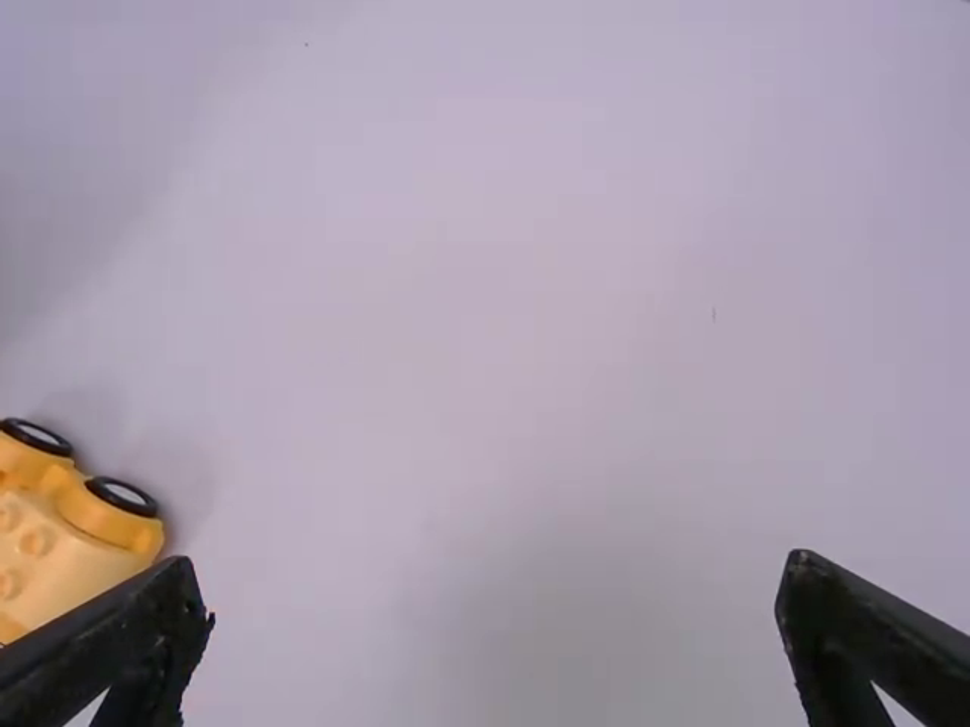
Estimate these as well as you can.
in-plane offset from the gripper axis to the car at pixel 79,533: Left by 144 mm / down by 69 mm.
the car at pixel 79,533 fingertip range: 183 mm.
